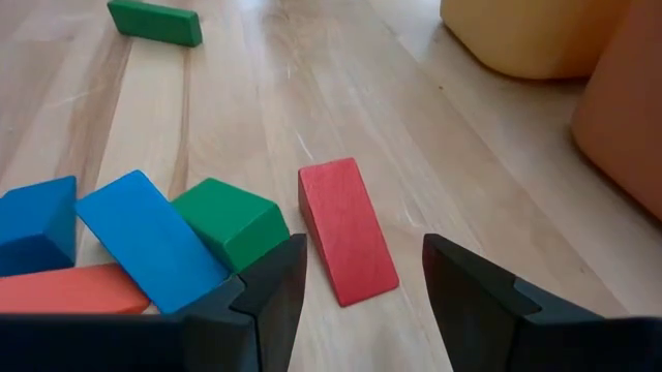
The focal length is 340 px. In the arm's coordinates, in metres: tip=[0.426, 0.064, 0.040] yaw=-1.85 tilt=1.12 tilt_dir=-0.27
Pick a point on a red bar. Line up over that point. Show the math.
Red bar: at (67, 289)
Where the gripper would land: (359, 305)
Gap right in the image ≈ -0.108 m
Gap up in the image ≈ -0.006 m (measured parallel to the ground, though from here the point appears above the landing spot)
Image right, in the arm's axes = (cos(yaw), sin(yaw)) = (cos(-1.85), sin(-1.85)) = (-0.276, -0.961)
Image up, in the arm's axes = (-sin(yaw), cos(yaw)) = (0.961, -0.276)
Move = gap right × image right + gap up × image up = -0.108 × (-0.276, -0.961) + (-0.006) × (0.961, -0.276) = (0.024, 0.105) m
Target = tip + move = (0.426, 0.064) + (0.024, 0.105) = (0.450, 0.169) m
Distance to move = √(0.024² + 0.105²) = 0.108 m
Lined up before the move (within 0.02 m)? 0.108 ≥ 0.02, so no
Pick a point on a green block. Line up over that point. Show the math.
Green block: at (233, 223)
Where the gripper would land: (359, 305)
Gap right in the image ≈ -0.054 m
Gap up in the image ≈ 0.025 m
Image right, in the arm's axes = (cos(yaw), sin(yaw)) = (cos(-1.85), sin(-1.85)) = (-0.276, -0.961)
Image up, in the arm's axes = (-sin(yaw), cos(yaw)) = (0.961, -0.276)
Move = gap right × image right + gap up × image up = -0.054 × (-0.276, -0.961) + 0.025 × (0.961, -0.276) = (0.039, 0.045) m
Target = tip + move = (0.426, 0.064) + (0.039, 0.045) = (0.465, 0.109) m
Distance to move = √(0.039² + 0.045²) = 0.060 m
Lined up before the move (within 0.02 m)? 0.060 ≥ 0.02, so no
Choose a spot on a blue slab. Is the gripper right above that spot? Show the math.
Blue slab: at (150, 238)
Where the gripper would land: (359, 305)
Gap right in the image ≈ -0.088 m
Gap up in the image ≈ 0.019 m
Image right, in the arm's axes = (cos(yaw), sin(yaw)) = (cos(-1.85), sin(-1.85)) = (-0.276, -0.961)
Image up, in the arm's axes = (-sin(yaw), cos(yaw)) = (0.961, -0.276)
Move = gap right × image right + gap up × image up = -0.088 × (-0.276, -0.961) + 0.019 × (0.961, -0.276) = (0.043, 0.079) m
Target = tip + move = (0.426, 0.064) + (0.043, 0.079) = (0.469, 0.143) m
Distance to move = √(0.043² + 0.079²) = 0.090 m
Lined up (within 0.02 m)? 0.090 ≥ 0.02, so no
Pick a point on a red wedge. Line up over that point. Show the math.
Red wedge: at (347, 229)
Where the gripper would land: (359, 305)
Gap right in the image ≈ -0.005 m
Gap up in the image ≈ 0.029 m
Image right, in the arm's axes = (cos(yaw), sin(yaw)) = (cos(-1.85), sin(-1.85)) = (-0.276, -0.961)
Image up, in the arm's axes = (-sin(yaw), cos(yaw)) = (0.961, -0.276)
Move = gap right × image right + gap up × image up = -0.005 × (-0.276, -0.961) + 0.029 × (0.961, -0.276) = (0.029, -0.003) m
Target = tip + move = (0.426, 0.064) + (0.029, -0.003) = (0.455, 0.061) m
Distance to move = √(0.029² + (-0.003)²) = 0.029 m
Lined up before the move (within 0.02 m)? 0.029 ≥ 0.02, so no
